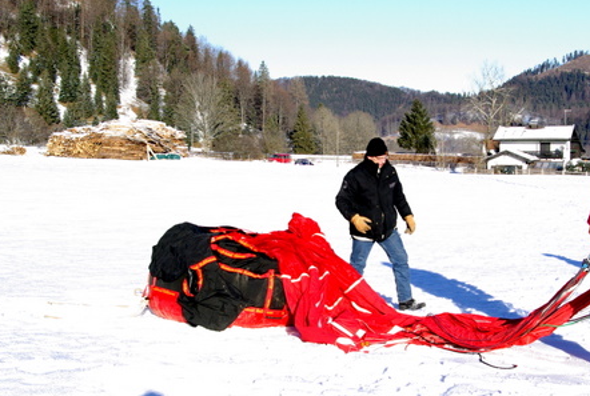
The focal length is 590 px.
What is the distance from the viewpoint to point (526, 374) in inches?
163

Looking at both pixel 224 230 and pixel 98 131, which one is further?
pixel 98 131

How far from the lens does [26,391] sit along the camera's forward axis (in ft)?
12.5

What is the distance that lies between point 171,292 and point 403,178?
88.1 feet

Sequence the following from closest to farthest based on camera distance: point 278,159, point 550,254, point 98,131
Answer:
point 550,254, point 98,131, point 278,159

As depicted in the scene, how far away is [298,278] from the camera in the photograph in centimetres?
504

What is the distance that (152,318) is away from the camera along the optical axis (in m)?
5.59

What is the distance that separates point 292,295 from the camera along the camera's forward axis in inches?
199

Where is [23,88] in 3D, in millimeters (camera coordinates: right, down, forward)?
(-34037, -13762, 77433)

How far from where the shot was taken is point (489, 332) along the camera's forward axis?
4696 millimetres

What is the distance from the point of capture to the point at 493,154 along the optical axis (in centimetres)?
6622

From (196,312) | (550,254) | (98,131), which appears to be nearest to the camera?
(196,312)

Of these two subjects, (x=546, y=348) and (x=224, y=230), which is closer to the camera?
(x=546, y=348)

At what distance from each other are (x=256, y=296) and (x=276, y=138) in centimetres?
6467

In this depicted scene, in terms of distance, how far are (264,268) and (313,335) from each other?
0.72 metres

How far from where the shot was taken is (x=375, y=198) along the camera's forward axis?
605 centimetres

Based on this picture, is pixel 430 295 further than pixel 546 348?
Yes

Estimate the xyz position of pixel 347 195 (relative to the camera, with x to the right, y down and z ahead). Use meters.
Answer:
(0.56, -0.03, 6.16)

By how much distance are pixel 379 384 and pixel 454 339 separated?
99cm

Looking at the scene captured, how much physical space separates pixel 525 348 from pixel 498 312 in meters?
1.44

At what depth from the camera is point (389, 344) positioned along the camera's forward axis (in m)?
4.73

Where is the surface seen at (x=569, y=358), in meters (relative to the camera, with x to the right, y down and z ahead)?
(2.19, 1.28, 4.53)

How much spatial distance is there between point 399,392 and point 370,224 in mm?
2387
